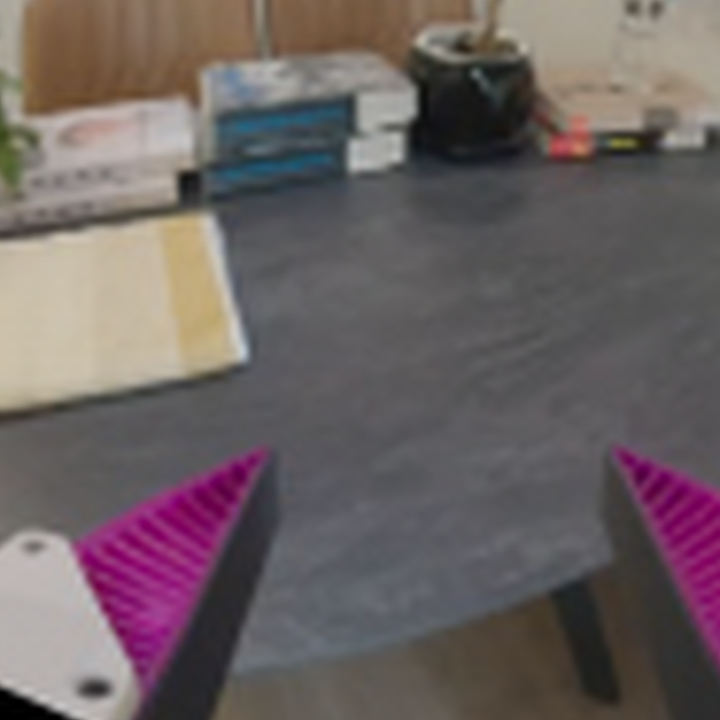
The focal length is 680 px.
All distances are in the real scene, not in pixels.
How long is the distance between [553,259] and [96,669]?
0.530 meters

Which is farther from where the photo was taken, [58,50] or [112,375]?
[58,50]

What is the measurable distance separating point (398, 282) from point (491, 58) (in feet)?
0.870

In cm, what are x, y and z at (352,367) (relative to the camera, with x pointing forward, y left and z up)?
(46.8, 0.6, -0.6)

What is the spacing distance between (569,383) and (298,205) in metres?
0.319

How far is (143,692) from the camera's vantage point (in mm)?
81

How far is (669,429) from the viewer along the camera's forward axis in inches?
16.05

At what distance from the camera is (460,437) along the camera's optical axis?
41.7cm

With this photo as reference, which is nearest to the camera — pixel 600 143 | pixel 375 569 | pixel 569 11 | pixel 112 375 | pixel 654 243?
pixel 375 569

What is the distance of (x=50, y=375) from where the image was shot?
44.4cm

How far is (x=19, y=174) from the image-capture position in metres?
0.561

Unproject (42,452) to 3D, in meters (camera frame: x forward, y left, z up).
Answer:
(0.407, 0.206, -0.071)

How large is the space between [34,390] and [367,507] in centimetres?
23.8

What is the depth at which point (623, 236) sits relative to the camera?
57.8cm

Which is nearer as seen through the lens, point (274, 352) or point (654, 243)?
point (274, 352)

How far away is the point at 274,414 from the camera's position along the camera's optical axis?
43.7cm

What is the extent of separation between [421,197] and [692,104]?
1.198 feet

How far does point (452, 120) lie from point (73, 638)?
25.83 inches

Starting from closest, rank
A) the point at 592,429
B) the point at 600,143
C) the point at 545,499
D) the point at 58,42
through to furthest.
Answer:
the point at 545,499 → the point at 592,429 → the point at 600,143 → the point at 58,42

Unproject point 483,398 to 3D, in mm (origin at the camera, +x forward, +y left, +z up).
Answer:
(441, -80, -27)

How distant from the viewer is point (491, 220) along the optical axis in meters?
0.601

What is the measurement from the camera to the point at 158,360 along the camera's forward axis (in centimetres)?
45.8

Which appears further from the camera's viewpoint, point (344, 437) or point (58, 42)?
point (58, 42)
